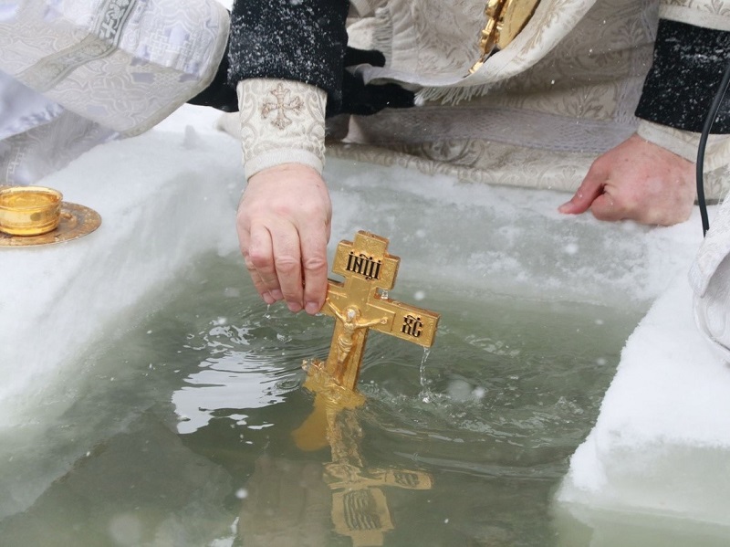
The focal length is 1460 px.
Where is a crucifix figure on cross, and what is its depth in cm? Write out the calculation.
Pixel: (365, 311)
Endpoints: (341, 388), (385, 238)
Size in the image = sqrt((385 - 341)^2 + (388 - 238)^2) = 156 px
True size: about 16.0 cm
Depth = focal length * true size / size in the image = 1460 * 16.0 / 156 = 149.7 cm
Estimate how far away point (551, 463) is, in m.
1.464
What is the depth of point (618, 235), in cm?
187.8
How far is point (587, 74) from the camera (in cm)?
203.0
